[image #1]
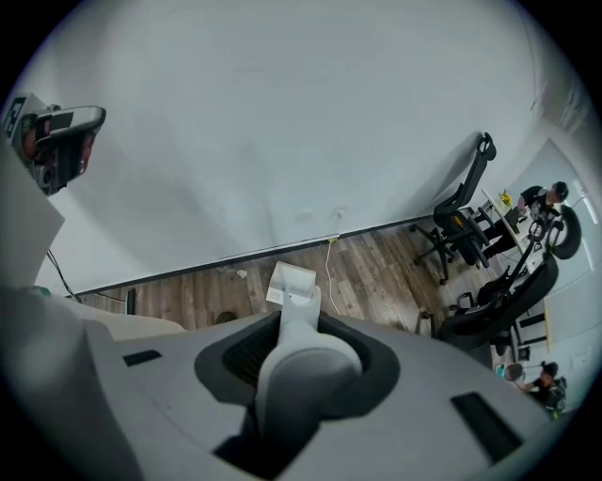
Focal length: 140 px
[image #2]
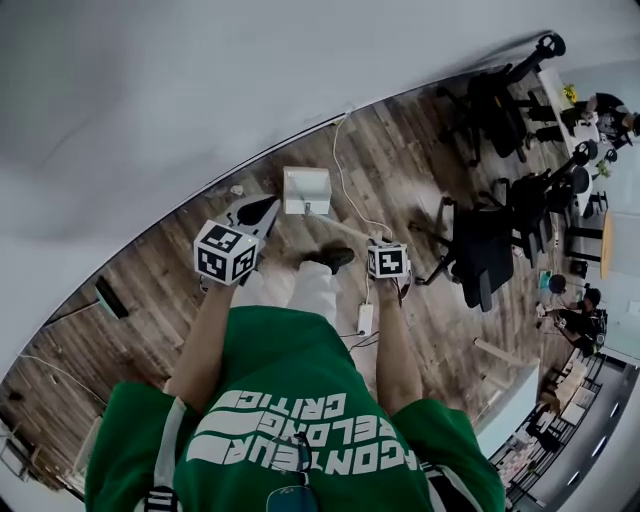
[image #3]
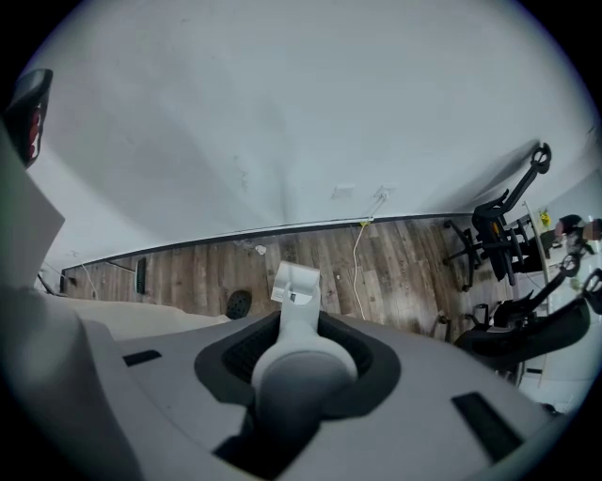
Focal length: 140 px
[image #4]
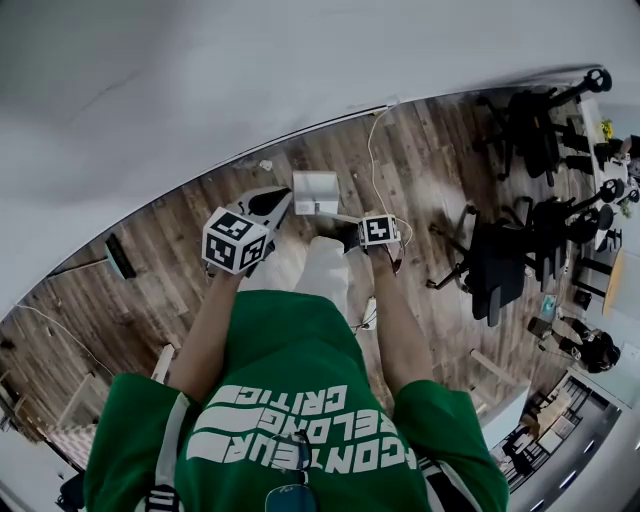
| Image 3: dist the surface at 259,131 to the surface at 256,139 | 1.0 inches |
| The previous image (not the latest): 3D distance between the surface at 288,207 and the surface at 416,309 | 42.7 inches |
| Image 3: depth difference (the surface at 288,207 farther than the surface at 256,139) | 12.9 inches |
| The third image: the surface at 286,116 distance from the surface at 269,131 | 2.4 inches |
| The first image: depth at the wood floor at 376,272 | 40.4 inches |
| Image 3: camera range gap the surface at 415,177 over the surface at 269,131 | 8.3 inches |
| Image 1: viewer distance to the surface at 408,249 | 46.5 inches |
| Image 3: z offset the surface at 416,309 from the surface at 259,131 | 19.1 inches |
